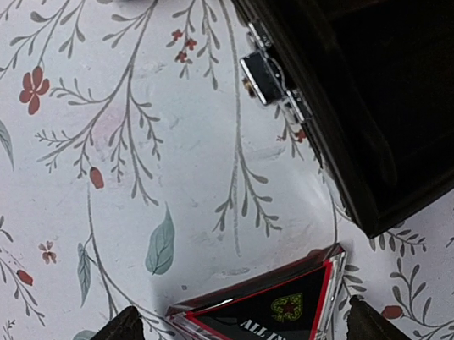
| closest to fingertips between the latch seen at x=268, y=83 and the triangular plaque seen at x=266, y=321 | The triangular plaque |
